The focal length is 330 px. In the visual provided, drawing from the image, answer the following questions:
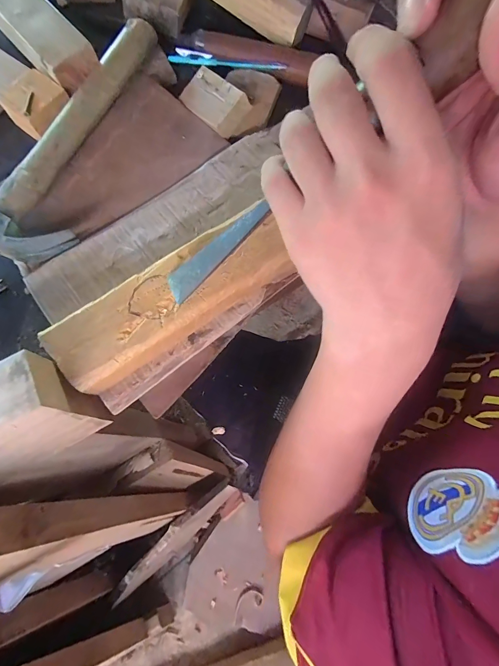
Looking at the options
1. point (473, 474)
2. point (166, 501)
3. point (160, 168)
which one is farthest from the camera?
point (166, 501)

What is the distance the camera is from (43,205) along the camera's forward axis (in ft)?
0.889

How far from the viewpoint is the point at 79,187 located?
285 millimetres

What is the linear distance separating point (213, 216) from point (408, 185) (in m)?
0.191

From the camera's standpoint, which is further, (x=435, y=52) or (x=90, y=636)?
(x=90, y=636)

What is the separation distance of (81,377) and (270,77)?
360 mm

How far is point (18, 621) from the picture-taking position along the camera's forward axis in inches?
18.93

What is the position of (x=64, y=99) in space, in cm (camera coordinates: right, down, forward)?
(-18.5, -23.3, 29.9)

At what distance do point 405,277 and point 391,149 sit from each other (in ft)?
0.179

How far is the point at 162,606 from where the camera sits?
83.0 centimetres

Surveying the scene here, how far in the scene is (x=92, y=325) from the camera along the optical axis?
0.222 meters

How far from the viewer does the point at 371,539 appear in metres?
0.226

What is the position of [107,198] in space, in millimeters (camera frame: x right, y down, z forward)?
(-134, -127, 292)

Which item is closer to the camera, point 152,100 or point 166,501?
point 152,100

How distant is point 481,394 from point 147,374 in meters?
0.270

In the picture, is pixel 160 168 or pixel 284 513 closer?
pixel 284 513

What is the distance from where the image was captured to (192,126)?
0.319 meters

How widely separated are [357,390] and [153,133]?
1.029ft

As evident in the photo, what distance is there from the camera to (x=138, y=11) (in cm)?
31.7

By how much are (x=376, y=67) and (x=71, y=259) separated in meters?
0.253

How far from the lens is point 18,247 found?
0.252m

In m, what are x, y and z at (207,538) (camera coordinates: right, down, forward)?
(-0.110, 0.507, 0.861)

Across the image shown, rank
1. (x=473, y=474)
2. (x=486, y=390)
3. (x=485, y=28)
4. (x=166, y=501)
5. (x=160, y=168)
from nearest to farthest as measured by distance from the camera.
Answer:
(x=485, y=28) < (x=473, y=474) < (x=486, y=390) < (x=160, y=168) < (x=166, y=501)
